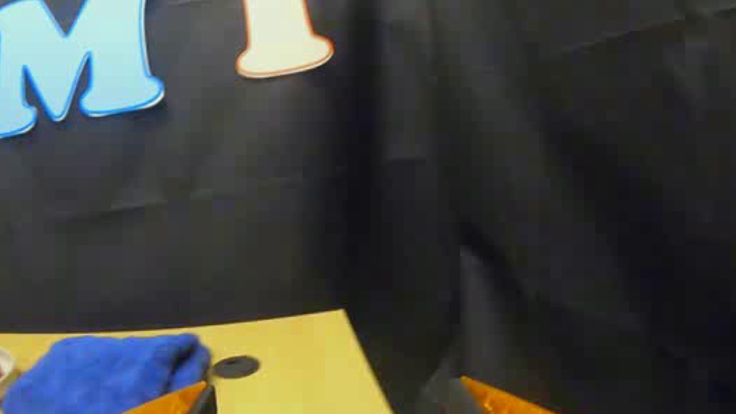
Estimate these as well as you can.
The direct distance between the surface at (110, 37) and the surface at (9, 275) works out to four hundred sixty millimetres.
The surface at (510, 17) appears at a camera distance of five hundred nineteen millimetres.
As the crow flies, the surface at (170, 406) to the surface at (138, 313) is five hundred eighty-seven millimetres.
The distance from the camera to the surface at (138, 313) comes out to six hundred eighteen millimetres.
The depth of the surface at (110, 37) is five hundred seventy-five millimetres.
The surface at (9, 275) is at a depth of five hundred sixty-three millimetres.
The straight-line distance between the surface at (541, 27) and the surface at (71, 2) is six hundred ninety-eight millimetres.
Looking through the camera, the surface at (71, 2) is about five hundred fifty-one millimetres away.
